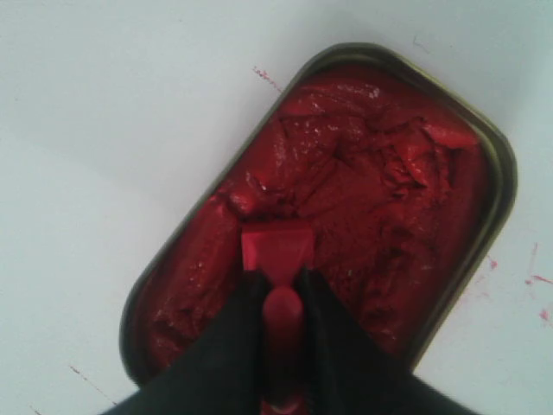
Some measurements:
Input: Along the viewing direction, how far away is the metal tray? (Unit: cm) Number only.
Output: 15.8
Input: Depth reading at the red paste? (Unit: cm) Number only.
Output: 16.2
